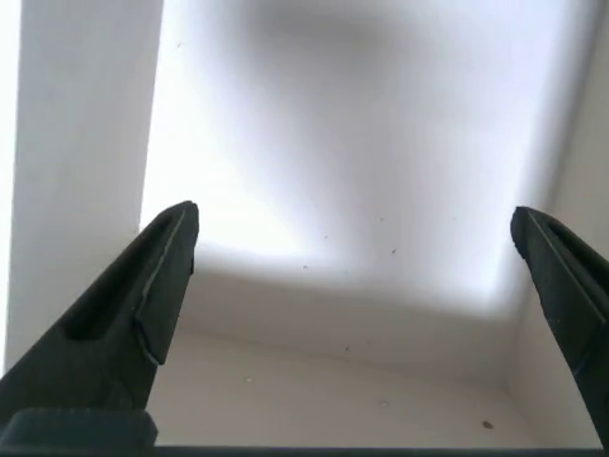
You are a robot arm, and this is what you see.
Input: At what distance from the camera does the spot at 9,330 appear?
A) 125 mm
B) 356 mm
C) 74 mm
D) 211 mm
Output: D)
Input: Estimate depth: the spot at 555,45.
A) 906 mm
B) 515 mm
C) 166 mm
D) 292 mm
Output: D)
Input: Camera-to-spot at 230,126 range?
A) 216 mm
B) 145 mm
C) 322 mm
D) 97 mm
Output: C)
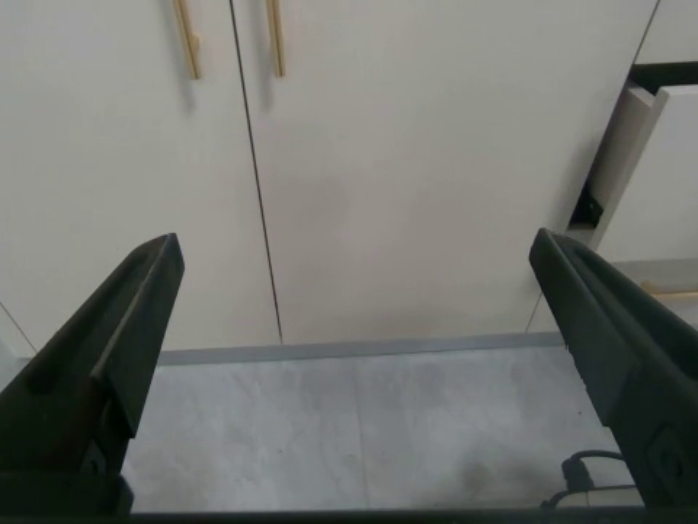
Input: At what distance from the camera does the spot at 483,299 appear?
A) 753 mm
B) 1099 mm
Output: A)
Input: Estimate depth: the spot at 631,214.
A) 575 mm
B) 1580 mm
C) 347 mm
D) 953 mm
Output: A)
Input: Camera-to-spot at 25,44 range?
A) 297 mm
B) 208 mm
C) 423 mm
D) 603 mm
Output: C)
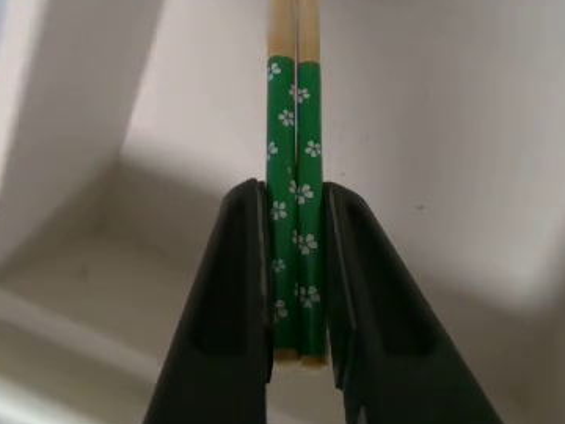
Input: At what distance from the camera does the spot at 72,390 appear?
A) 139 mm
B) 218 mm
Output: B)
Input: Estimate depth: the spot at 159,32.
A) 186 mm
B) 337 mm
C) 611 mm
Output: B)
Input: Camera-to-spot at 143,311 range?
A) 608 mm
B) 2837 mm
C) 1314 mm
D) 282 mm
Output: D)
